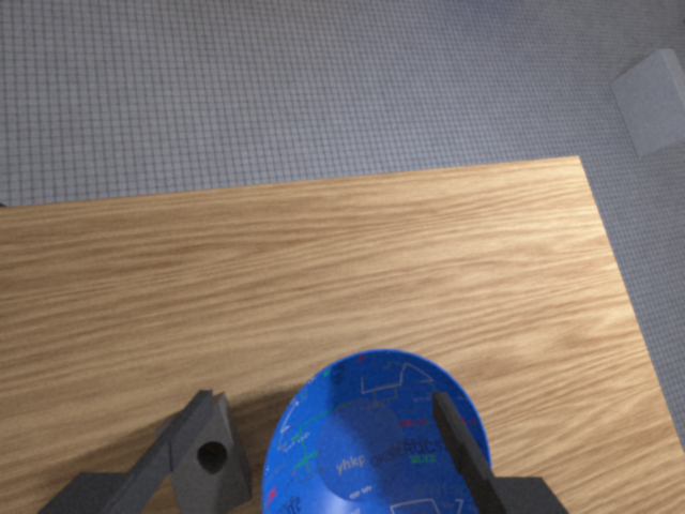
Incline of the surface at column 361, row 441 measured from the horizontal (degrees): 0
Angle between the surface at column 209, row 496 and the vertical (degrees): 90
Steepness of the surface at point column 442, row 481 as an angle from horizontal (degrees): 47
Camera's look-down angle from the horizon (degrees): 71
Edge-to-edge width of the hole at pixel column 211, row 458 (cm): 2.2
